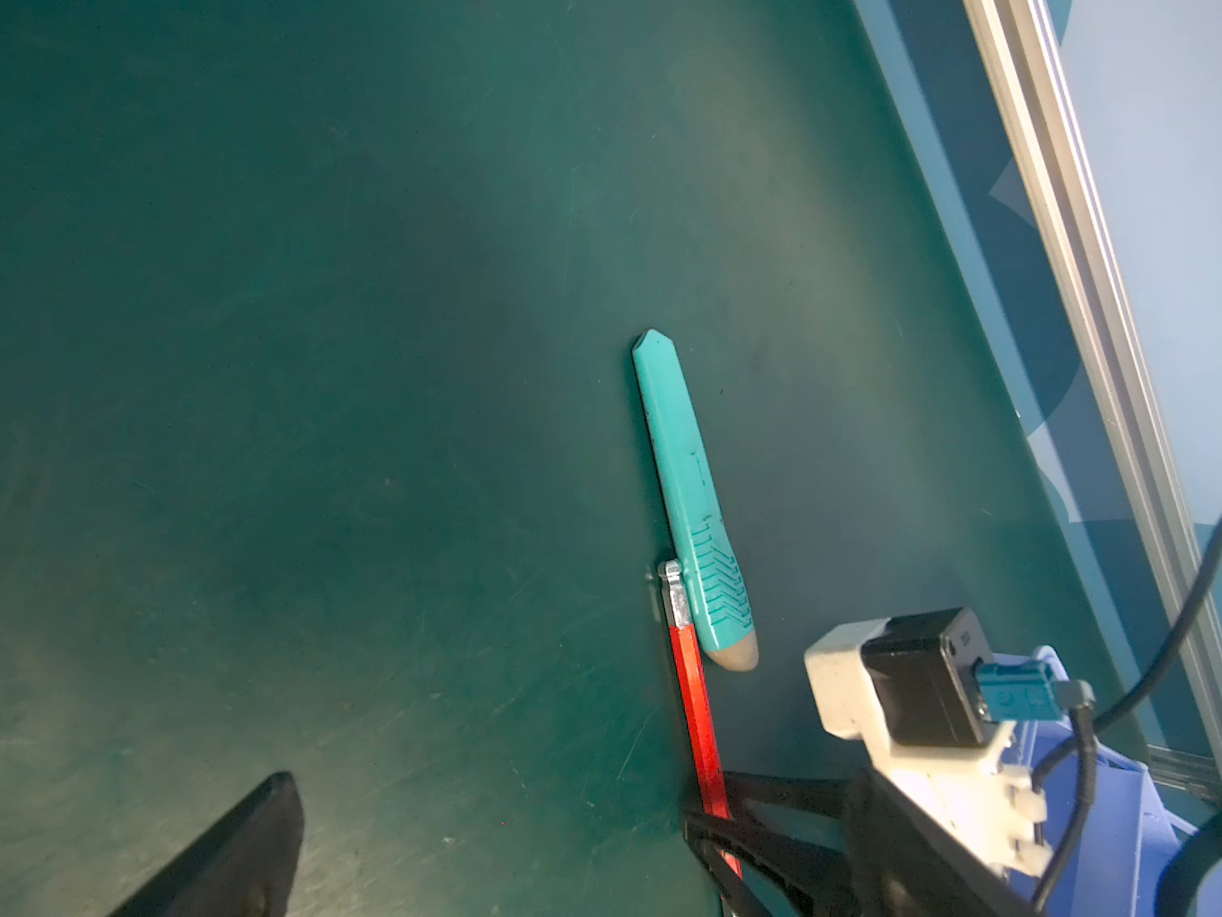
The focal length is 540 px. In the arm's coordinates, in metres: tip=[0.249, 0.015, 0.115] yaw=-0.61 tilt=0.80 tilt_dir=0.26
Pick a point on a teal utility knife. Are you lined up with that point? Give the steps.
Teal utility knife: pixel (709, 567)
Going straight down, the gripper lands at: (390, 669)
Gap right in the image: about 0.133 m
Gap up in the image: about 0.028 m
Image right, in the arm's axes = (cos(yaw), sin(yaw)) = (cos(-0.61), sin(-0.61)) = (0.820, -0.573)
Image up, in the arm's axes = (-sin(yaw), cos(yaw)) = (0.573, 0.820)
Move = gap right * image right + gap up * image up = 0.133 * (0.820, -0.573) + 0.028 * (0.573, 0.820) = (0.125, -0.053) m
New position = tip + move = (0.249, 0.015) + (0.125, -0.053) = (0.374, -0.038) m
Distance to move = sqrt(0.125^2 + (-0.053)^2) = 0.136 m
Lined up (within 0.02 m)? 0.136 >= 0.02, so no
